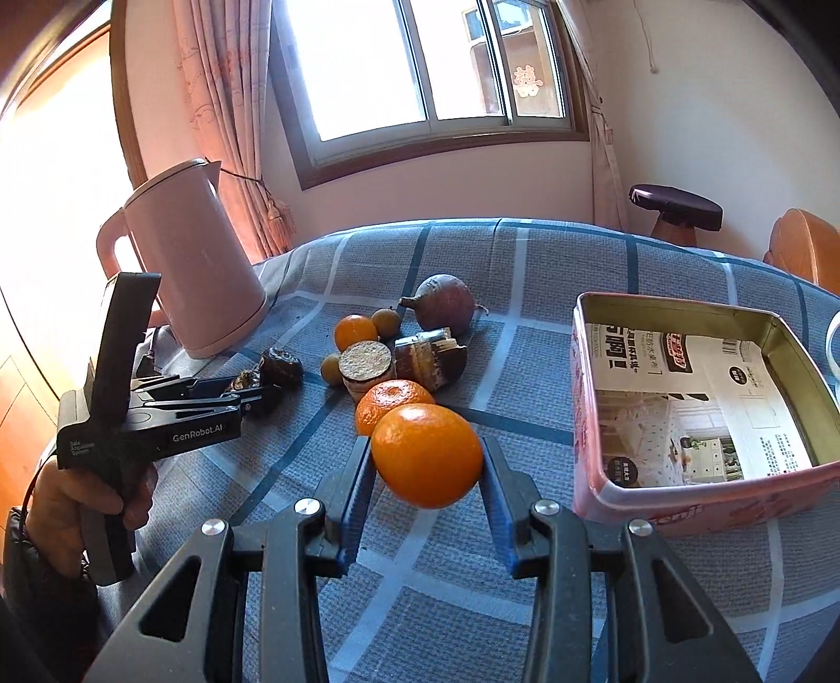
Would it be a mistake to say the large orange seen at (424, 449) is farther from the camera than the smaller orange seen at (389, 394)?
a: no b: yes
b
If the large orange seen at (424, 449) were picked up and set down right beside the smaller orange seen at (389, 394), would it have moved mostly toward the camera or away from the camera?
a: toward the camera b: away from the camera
b
